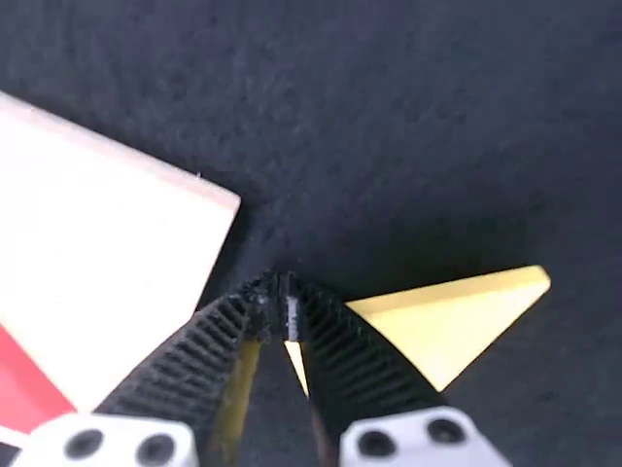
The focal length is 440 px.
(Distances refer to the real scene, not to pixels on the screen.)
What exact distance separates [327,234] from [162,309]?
53 millimetres

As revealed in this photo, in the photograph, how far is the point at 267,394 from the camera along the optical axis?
0.465ft

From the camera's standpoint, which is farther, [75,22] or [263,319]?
[263,319]

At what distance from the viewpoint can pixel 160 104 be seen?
99mm

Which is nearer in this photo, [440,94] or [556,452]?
[440,94]

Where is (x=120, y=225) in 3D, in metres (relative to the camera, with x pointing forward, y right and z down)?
(0.113, -0.047, 0.000)

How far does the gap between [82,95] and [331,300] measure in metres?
0.075

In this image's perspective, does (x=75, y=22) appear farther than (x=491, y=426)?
No

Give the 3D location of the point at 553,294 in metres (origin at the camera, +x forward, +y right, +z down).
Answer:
(0.120, 0.067, 0.018)

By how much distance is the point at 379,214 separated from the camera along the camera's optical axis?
0.361ft

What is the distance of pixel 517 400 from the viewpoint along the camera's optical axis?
0.457ft

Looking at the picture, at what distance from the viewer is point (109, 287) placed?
0.123 metres

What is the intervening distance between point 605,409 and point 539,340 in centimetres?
4.0

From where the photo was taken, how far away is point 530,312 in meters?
0.123

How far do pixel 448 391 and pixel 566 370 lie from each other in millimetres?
35

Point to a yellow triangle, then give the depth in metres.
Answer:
[448, 315], 0.117 metres

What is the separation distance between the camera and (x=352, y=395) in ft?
0.282

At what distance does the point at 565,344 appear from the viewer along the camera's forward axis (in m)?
0.128
